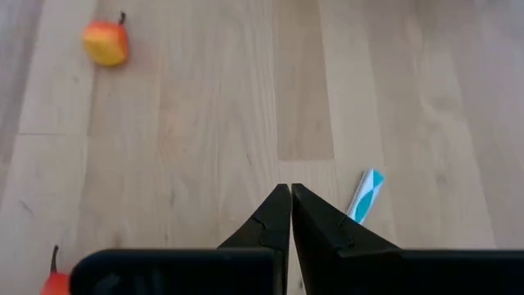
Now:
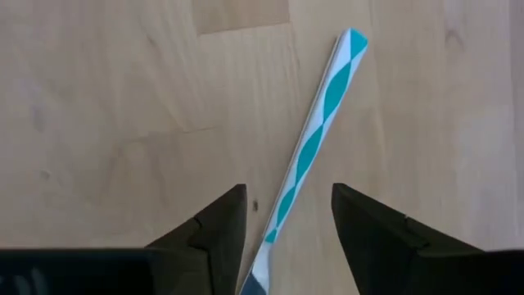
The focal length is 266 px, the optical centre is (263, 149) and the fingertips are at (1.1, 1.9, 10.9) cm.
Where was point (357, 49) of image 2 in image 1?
[377, 182]
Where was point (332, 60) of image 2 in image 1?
[361, 185]
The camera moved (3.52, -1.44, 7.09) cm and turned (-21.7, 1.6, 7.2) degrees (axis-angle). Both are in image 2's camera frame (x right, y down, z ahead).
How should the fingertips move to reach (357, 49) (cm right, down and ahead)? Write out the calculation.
Match in image 1: (377, 182)
Lens distortion: small
Without the rotation = (377, 182) rotated by (21.7, -1.6, -7.2) degrees = (369, 65)
Shift in y = 65 - 49 = 16 px
Pixels from centre = 65 - 149 = -84 px
Depth = (focal length * move down - pixels from centre * move ahead) / shift = (266 * (-1.44) - (-84) * 7.09) / 16 = (-383.04 - (-595.56)) / 16 = 212.52 / 16 = 13.3 cm
Right of the camera = (x - centre x) * depth / focal length = (357 - 263) * 13.3 / 266 = 4.7 cm
Down from the camera = (y - centre y) * depth / focal length = (49 - 149) * 13.3 / 266 = -5.0 cm
Offset = (right, down, depth) - fingertips = (4.7, -5.0, 13.3) - (1.1, 1.9, 10.9) = (3.6, -6.9, 2.4) cm
Between the fingers? no
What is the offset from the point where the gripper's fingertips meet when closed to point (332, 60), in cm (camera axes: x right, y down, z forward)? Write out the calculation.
Match in image 1: (361, 185)
Lens distortion: small
Without the rotation = (361, 185) rotated by (21.7, -1.6, -7.2) degrees = (353, 71)
Shift in x = 353 - 332 = 21 px
Pixels from centre = 353 - 263 = 90 px
Depth = (focal length * move right - pixels from centre * move ahead) / shift = (266 * 3.52 - 90 * 7.09) / 21 = (936.32 - 638.1) / 21 = 298.22 / 21 = 14.2 cm
Right of the camera = (x - centre x) * depth / focal length = (332 - 263) * 14.2 / 266 = 3.7 cm
Down from the camera = (y - centre y) * depth / focal length = (60 - 149) * 14.2 / 266 = -4.8 cm
Offset = (right, down, depth) - fingertips = (3.7, -4.8, 14.2) - (1.1, 1.9, 10.9) = (2.6, -6.7, 3.3) cm
Between the fingers? no
